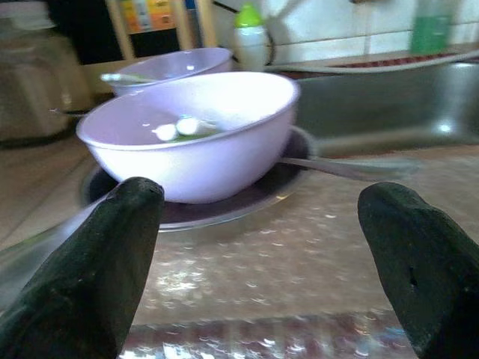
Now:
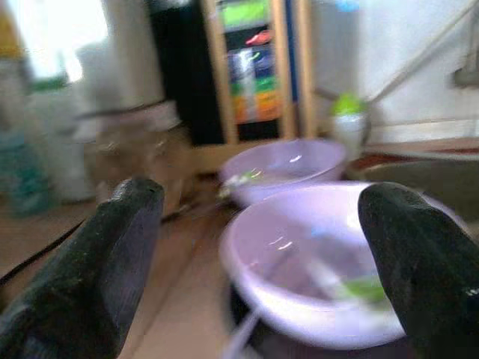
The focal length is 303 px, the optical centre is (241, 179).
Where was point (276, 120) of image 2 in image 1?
[174, 31]
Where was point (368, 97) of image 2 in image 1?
[272, 12]
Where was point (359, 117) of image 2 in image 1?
[261, 31]
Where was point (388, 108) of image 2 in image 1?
[293, 25]
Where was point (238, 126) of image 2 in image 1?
[130, 36]
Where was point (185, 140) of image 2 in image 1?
[69, 51]
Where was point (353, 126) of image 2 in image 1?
[255, 39]
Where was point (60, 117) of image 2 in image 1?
out of view
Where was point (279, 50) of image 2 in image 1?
out of view
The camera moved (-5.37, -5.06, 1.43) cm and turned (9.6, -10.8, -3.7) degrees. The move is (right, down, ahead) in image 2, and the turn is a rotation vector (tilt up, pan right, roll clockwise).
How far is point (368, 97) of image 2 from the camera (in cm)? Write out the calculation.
Same point in image 1: (272, 12)
Lens distortion: small
With the camera's turn undone = (272, 12) rotated by (-9.6, 10.8, 3.7) degrees = (336, 72)
Disparity in x = 336 - 368 = -32 px
Pixels from centre = 336 - 241 = 95 px
Depth = (focal length * move right - pixels from centre * move ahead) / disparity = (303 * (-5.37) - 95 * 1.43) / (-32) = (-1627.11 - 135.85) / (-32) = -1762.96 / (-32) = 55.1 cm
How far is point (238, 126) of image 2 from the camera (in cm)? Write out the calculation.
Same point in image 1: (130, 36)
Lens distortion: small
With the camera's turn undone = (130, 36) rotated by (-9.6, 10.8, 3.7) degrees = (203, 95)
Disparity in x = 203 - 238 = -35 px
Pixels from centre = 203 - 241 = -38 px
Depth = (focal length * move right - pixels from centre * move ahead) / disparity = (303 * (-5.37) - (-38) * 1.43) / (-35) = (-1627.11 - (-54.34)) / (-35) = -1572.77 / (-35) = 44.9 cm
